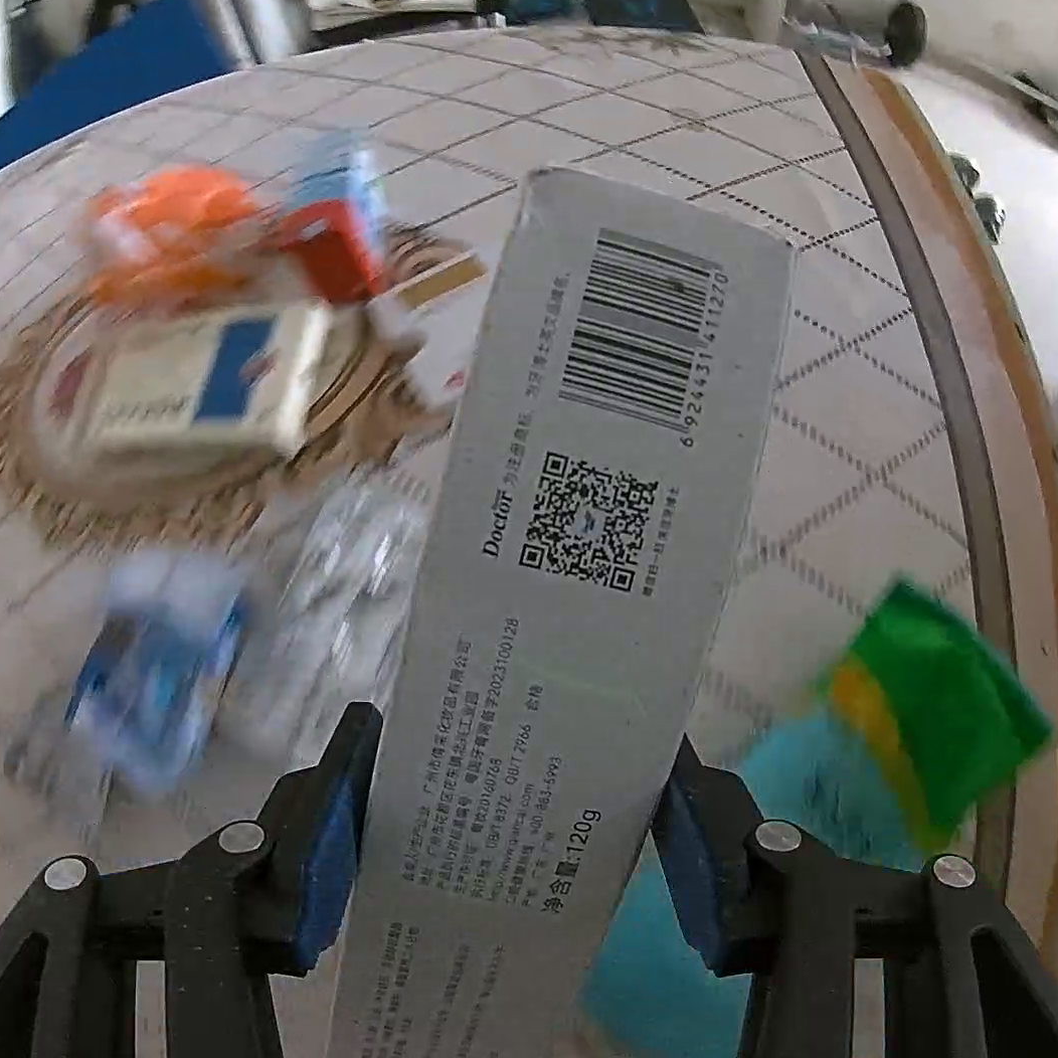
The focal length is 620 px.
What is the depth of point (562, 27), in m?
0.336
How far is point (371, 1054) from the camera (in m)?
0.093
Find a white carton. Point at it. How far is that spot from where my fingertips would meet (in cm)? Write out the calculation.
Where the fingertips would meet: at (512, 730), depth ≈ 12.9 cm
White carton: at (614, 408), depth ≈ 8.5 cm
Ahead = object depth - fingertip depth = 8.5 - 12.9 = -4.4 cm
Right of the fingertips ≈ 1.4 cm
Down from the fingertips ≈ -5.8 cm
Straight-line distance = √(ahead² + right² + down²) = √((-4.4)² + 1.4² + (-5.8)²) = 7.4 cm
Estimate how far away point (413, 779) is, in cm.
8.9
